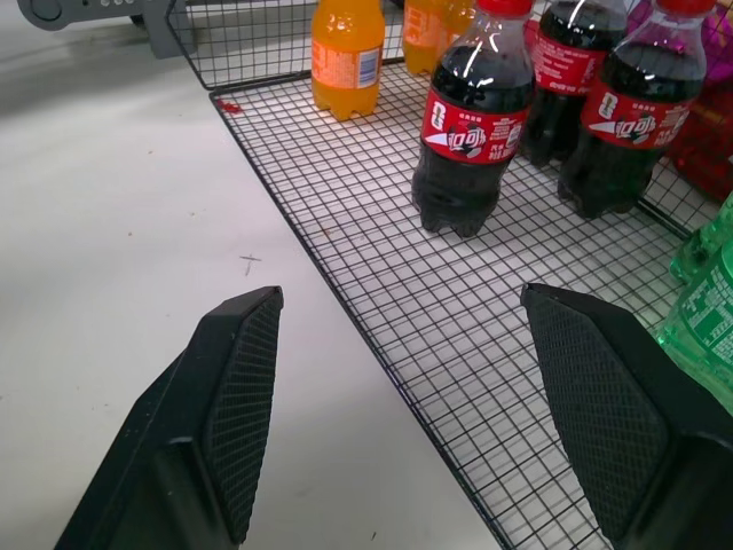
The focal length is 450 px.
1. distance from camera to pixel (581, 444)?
About 7.6 cm.
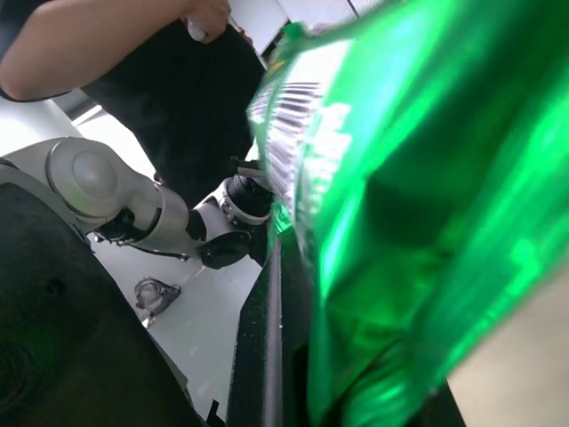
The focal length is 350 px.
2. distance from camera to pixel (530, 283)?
About 4.1 cm.
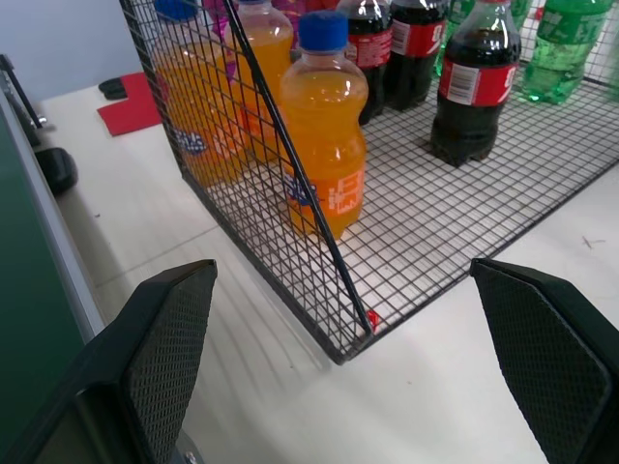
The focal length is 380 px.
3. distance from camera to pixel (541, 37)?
About 39.2 cm.
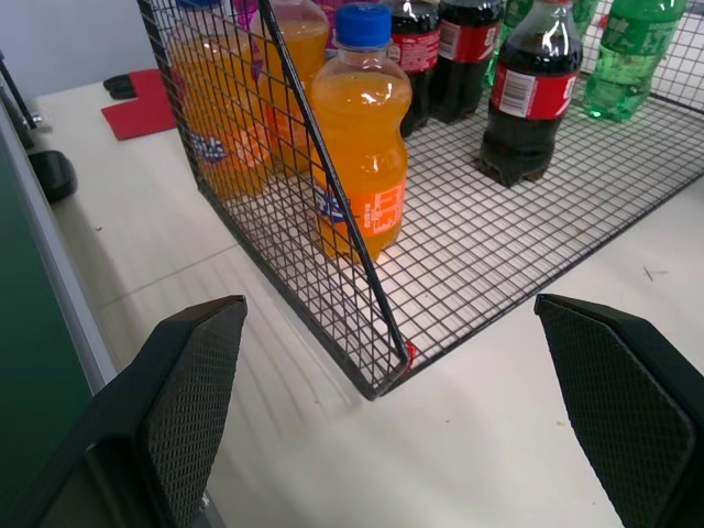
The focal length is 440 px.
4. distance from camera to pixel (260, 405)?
About 23.4 cm.
